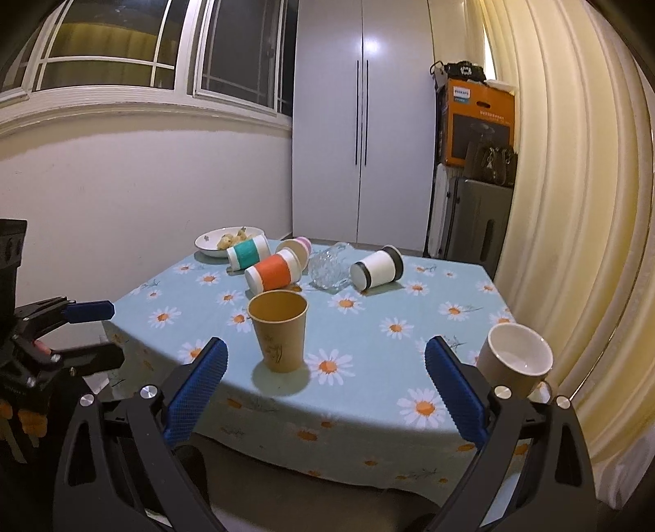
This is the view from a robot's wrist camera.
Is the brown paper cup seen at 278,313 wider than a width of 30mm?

Yes.

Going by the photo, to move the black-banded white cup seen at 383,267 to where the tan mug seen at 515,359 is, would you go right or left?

Right.

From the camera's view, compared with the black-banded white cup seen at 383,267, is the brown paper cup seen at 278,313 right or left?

Left.

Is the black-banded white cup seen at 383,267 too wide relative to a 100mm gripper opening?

No.

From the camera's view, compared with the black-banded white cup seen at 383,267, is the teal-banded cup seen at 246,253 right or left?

Left.

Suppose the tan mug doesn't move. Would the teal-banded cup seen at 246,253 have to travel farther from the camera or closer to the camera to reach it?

Closer.

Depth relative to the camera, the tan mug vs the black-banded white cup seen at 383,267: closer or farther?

Closer.

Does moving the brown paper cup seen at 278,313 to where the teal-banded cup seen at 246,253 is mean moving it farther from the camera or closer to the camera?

Farther.

